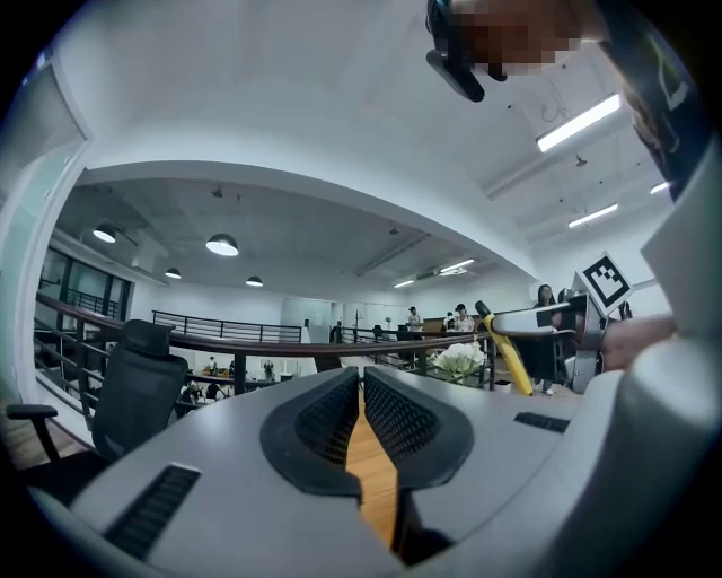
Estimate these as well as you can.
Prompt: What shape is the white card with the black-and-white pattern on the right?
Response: The patterned card is square.

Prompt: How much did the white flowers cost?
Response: The photo can't show what the white flowers cost.

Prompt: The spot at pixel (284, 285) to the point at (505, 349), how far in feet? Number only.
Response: 22

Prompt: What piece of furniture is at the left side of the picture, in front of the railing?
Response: A black office chair

